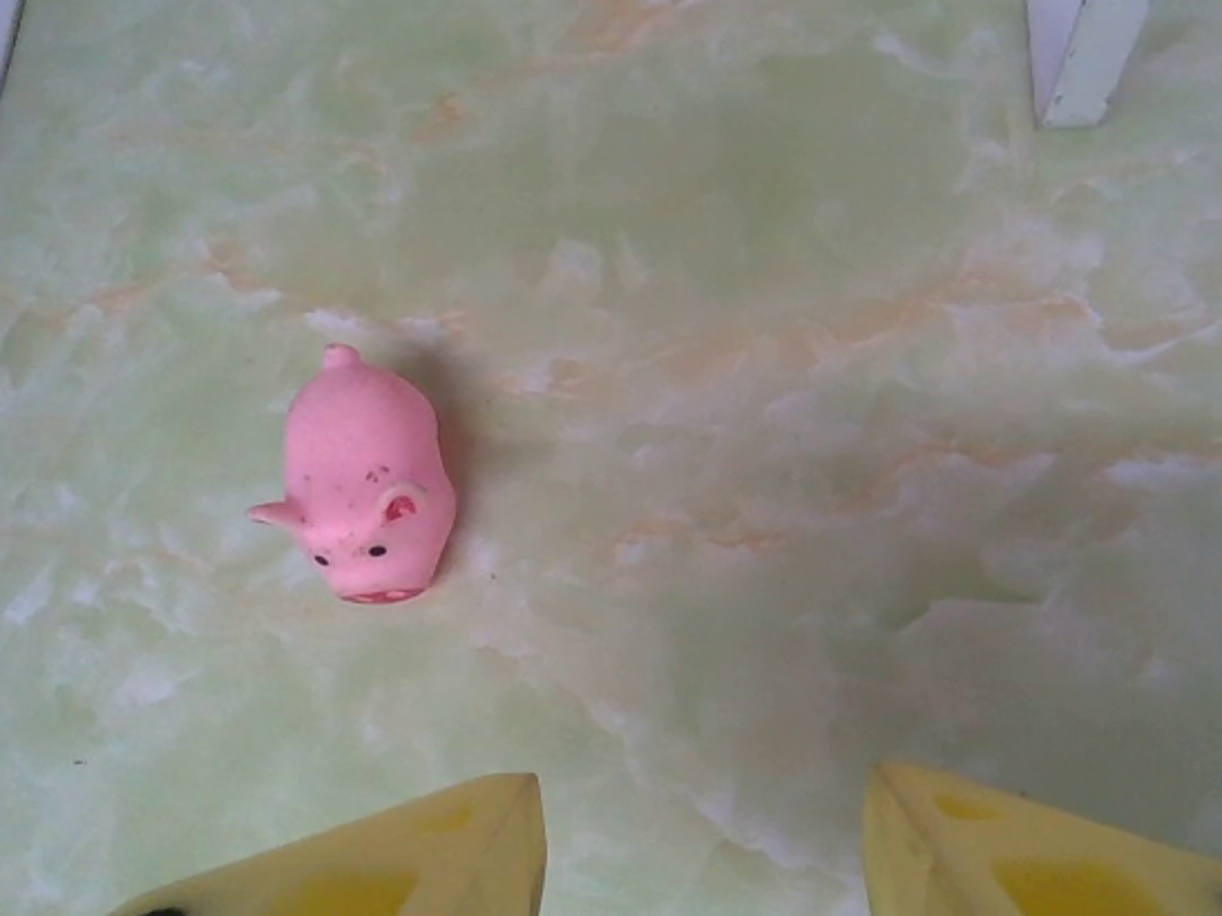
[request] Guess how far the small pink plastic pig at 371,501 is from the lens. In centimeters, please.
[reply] Around 16.2 cm.
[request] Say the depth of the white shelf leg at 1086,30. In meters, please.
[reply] Approximately 0.155 m.
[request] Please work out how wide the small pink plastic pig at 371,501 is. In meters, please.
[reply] 0.035 m or so.
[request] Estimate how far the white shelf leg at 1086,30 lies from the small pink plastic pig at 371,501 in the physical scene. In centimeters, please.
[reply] Close to 15.6 cm.
